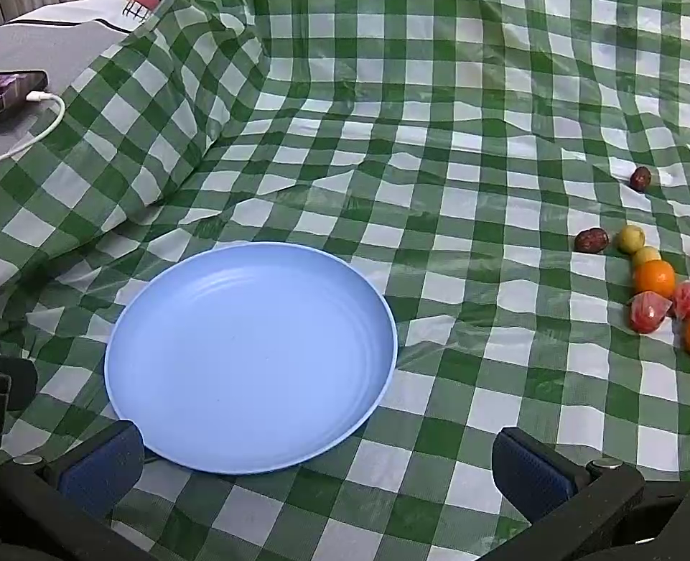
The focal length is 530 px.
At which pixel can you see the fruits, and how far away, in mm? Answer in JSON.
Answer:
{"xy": [655, 276], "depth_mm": 383}

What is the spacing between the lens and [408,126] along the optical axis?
1.949 feet

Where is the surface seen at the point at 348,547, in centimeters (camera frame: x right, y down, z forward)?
(0.3, 14.9, 27.4)

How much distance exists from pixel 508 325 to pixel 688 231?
0.814 ft

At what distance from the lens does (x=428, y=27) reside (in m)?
0.603

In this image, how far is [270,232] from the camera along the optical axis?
1.549ft

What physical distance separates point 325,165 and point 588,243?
27.0 cm

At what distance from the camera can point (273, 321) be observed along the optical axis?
0.389m

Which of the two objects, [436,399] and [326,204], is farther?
[326,204]

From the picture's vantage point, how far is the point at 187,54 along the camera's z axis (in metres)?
0.537

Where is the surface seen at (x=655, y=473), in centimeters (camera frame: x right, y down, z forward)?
(20.3, 12.2, 29.0)

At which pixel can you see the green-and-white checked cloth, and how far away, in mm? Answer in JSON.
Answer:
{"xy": [467, 109], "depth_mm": 601}

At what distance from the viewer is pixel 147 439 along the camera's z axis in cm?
30.1

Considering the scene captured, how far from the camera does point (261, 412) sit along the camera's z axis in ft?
1.100

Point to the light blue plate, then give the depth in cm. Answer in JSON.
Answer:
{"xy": [209, 439], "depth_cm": 32.0}

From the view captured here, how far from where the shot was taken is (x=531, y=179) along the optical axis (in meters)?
0.518

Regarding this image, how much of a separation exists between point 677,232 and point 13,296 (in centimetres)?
58.8

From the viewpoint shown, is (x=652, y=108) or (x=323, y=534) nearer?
(x=323, y=534)

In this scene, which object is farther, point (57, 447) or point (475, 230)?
point (475, 230)

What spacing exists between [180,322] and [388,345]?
0.507 ft
